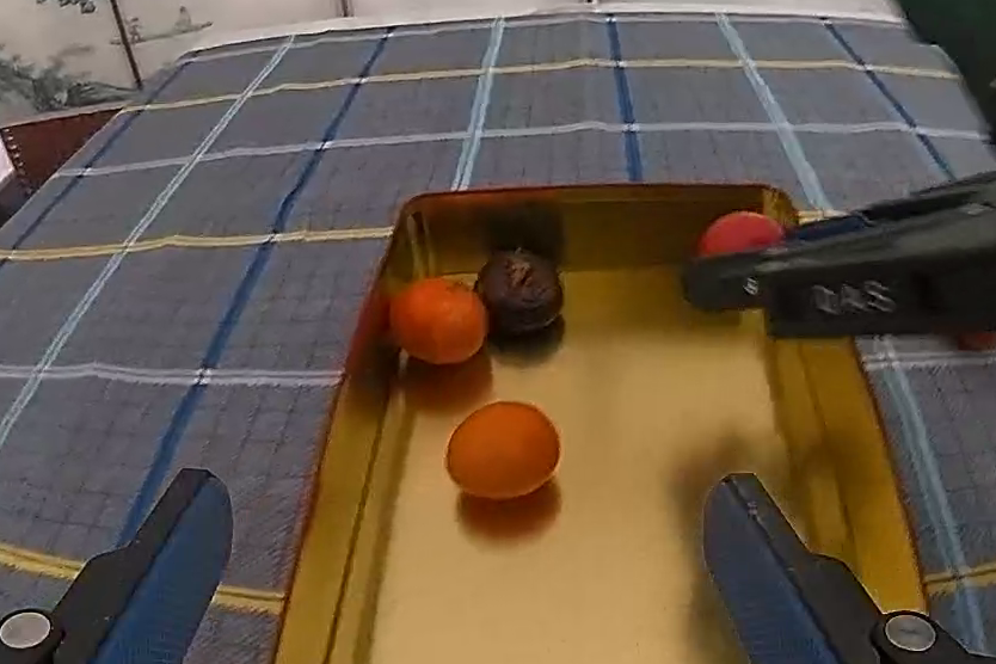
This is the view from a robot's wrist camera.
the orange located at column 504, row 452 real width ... 0.038m.
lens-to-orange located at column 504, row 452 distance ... 0.239m.
